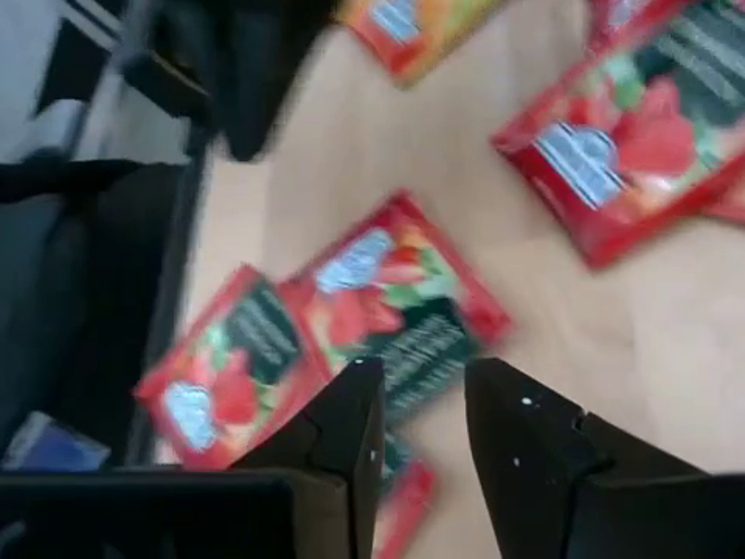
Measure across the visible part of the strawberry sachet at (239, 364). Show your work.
Actual span ≈ 7.7 cm
Opposite edges: (162, 434), (295, 315)
Span in the image = sqrt((295 - 162)^2 + (434 - 315)^2) = 178 px
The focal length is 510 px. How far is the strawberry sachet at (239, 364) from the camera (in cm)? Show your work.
Depth = focal length * actual span / span in the image = 510 * 7.7 / 178 = 22.1 cm
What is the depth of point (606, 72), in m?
0.175
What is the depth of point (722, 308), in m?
0.138
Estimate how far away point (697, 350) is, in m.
0.137
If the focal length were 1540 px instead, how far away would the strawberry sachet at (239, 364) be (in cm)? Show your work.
Depth = focal length * actual span / span in the image = 1540 * 7.7 / 178 = 66.6 cm
